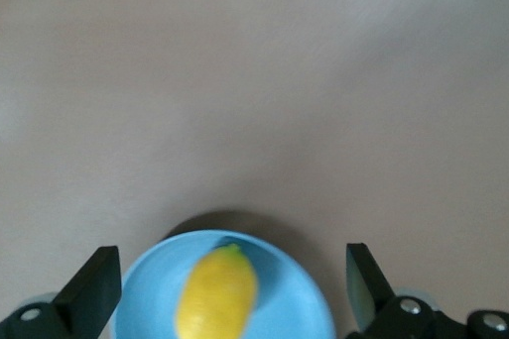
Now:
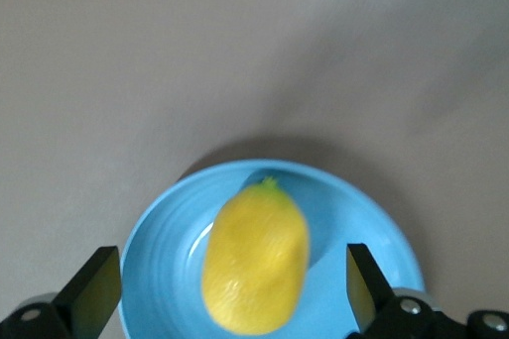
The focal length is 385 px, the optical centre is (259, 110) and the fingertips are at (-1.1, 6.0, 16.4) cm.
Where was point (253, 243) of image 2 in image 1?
[217, 291]
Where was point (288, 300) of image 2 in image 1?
[235, 335]
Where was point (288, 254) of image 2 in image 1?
[240, 302]
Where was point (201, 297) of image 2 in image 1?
[174, 324]
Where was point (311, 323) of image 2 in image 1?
out of view
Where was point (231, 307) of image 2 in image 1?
[194, 335]
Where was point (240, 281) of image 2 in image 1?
[203, 317]
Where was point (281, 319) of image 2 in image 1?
out of view
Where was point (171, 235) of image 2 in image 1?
[157, 273]
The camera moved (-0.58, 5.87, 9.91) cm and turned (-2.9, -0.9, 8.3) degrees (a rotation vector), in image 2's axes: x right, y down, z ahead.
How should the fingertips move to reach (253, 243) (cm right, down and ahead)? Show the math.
In image 1: (217, 291)
Lens distortion: small, but the point shifts too little to triangulate reliably
Depth ~ 21.3 cm
Right of the camera = (x - centre x) * depth / focal length = (253 - 259) * 21.3 / 385 = -0.3 cm
Down from the camera = (y - centre y) * depth / focal length = (243 - 110) * 21.3 / 385 = 7.4 cm
From the fingertips = (right, down, depth) - fingertips = (-0.3, 7.4, 21.3) - (-1.1, 6.0, 16.4) = (0.8, 1.4, 4.9) cm
Between the fingers? no
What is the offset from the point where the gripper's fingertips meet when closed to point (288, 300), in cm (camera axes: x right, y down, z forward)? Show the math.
In image 1: (235, 335)
Lens distortion: small
Corrected for the turn = (235, 335) rotated by (2.9, 0.9, -8.3) degrees = (272, 310)
Parallax in x = 272 - 288 = -16 px
Pixels from centre = 272 - 259 = 13 px
Depth = (focal length * move right - pixels from centre * move ahead) / parallax = (385 * (-0.58) - 13 * 9.91) / (-16) = (-223.3 - 128.83) / (-16) = -352.13 / (-16) = 22.0 cm
Right of the camera = (x - centre x) * depth / focal length = (288 - 259) * 22.0 / 385 = 1.7 cm
Down from the camera = (y - centre y) * depth / focal length = (300 - 110) * 22.0 / 385 = 10.9 cm
From the fingertips = (right, down, depth) - fingertips = (1.7, 10.9, 22.0) - (-1.1, 6.0, 16.4) = (2.8, 4.9, 5.6) cm
Between the fingers? no
